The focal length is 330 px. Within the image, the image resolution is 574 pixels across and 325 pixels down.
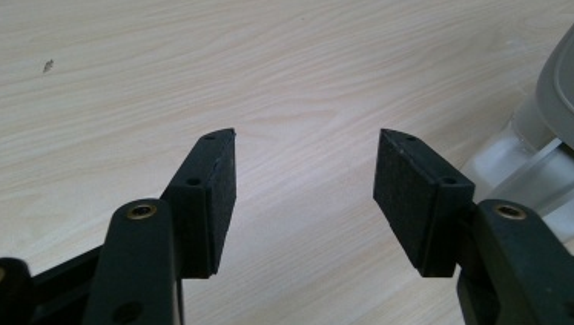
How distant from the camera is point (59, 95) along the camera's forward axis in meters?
0.24

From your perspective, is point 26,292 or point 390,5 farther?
point 390,5

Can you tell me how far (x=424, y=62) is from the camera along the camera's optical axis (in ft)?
1.05

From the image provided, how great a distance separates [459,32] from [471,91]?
0.10 metres

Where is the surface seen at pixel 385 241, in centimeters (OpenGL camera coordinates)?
(6.1, -4.9, -20.7)

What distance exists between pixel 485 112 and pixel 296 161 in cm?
17.8

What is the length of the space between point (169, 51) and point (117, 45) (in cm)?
4.5

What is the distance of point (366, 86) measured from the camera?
288 millimetres

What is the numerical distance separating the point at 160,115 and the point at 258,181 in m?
0.09

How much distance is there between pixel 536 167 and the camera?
14.9 centimetres

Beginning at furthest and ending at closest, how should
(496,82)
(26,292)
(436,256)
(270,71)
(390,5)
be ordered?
(390,5) > (496,82) > (270,71) > (436,256) > (26,292)

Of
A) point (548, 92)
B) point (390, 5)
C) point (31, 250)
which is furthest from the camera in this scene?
point (390, 5)

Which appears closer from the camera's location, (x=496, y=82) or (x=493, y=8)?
(x=496, y=82)

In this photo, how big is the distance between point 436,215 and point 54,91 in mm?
276

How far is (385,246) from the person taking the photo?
0.21m

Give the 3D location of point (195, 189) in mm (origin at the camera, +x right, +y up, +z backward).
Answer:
(-21, -6, -78)

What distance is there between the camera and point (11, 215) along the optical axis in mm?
189

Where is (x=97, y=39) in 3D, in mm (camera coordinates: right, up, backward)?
(-166, 108, -285)

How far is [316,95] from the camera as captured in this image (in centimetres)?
27.4

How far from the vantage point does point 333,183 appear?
227 mm

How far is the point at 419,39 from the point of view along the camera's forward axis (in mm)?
342

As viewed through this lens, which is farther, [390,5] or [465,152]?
[390,5]

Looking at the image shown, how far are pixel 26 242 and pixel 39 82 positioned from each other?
0.440ft
